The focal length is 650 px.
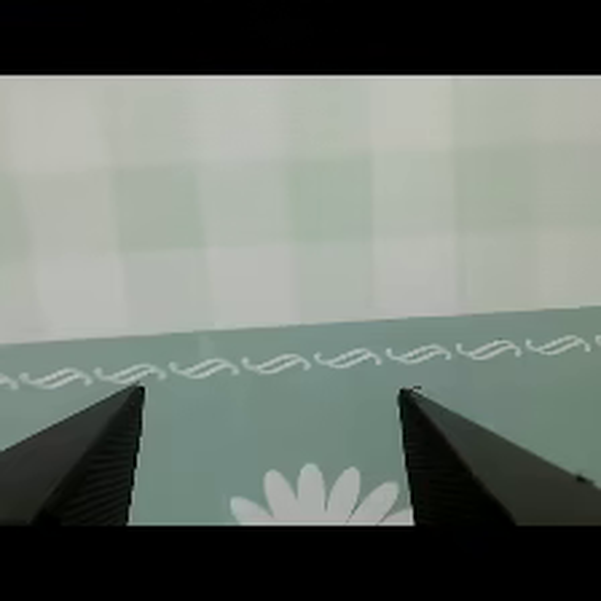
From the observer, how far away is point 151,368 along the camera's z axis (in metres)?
0.308

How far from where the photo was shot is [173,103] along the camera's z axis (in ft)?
0.939

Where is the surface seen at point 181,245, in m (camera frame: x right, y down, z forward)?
(-0.046, -0.030, 0.298)

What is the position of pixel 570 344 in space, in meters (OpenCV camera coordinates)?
(0.144, 0.017, 0.320)

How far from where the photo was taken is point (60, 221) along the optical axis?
0.961ft

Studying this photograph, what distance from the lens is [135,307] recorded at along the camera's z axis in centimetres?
30.2

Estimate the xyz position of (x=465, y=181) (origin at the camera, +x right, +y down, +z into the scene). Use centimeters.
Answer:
(8.6, -6.0, 29.9)

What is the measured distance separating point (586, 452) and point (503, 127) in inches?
6.70

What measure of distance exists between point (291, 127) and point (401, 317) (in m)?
0.103

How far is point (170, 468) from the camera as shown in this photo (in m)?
0.318

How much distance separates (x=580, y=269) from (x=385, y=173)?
4.24 inches

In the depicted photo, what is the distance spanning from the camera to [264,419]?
31.7cm

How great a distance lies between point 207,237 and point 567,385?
0.193m

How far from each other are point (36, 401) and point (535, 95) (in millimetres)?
272

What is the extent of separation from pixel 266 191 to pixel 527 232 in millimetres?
125

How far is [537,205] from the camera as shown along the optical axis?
0.997 ft

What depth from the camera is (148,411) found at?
31.2 centimetres

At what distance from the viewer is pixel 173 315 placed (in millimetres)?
304
